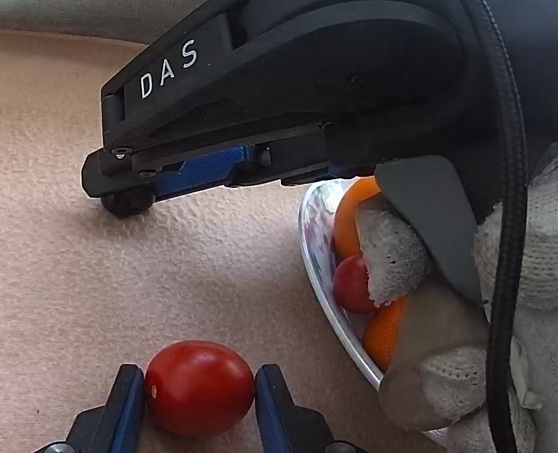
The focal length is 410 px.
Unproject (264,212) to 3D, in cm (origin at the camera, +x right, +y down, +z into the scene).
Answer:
(-0.8, -0.7, 22.4)

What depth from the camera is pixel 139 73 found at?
85 millimetres

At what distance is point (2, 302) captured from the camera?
0.374 ft

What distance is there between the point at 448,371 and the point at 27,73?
0.265 meters

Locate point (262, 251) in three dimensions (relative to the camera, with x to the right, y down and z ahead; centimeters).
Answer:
(-0.8, 1.2, 20.1)

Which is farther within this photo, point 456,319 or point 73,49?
point 73,49

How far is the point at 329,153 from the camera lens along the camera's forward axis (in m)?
0.104

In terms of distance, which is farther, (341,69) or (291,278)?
(291,278)

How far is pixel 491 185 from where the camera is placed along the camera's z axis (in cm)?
8.6

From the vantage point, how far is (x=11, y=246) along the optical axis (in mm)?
131

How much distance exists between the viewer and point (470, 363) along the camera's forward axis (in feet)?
0.262

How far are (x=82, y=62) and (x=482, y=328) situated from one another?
10.82 inches

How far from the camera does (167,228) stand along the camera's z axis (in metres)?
0.179

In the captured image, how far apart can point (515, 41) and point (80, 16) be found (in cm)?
26.9

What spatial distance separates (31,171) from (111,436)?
13.6 cm

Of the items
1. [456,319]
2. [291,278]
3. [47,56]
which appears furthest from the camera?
[47,56]

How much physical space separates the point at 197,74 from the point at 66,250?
4.10 inches

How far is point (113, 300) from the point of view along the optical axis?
13.9cm

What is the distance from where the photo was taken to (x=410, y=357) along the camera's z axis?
0.090 metres

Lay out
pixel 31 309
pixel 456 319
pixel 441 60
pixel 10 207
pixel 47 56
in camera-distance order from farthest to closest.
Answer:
pixel 47 56 > pixel 10 207 > pixel 31 309 > pixel 456 319 > pixel 441 60

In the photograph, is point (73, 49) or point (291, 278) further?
point (73, 49)

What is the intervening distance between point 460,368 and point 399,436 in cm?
9.9

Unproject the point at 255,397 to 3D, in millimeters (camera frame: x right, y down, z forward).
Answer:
(-6, 51, 116)
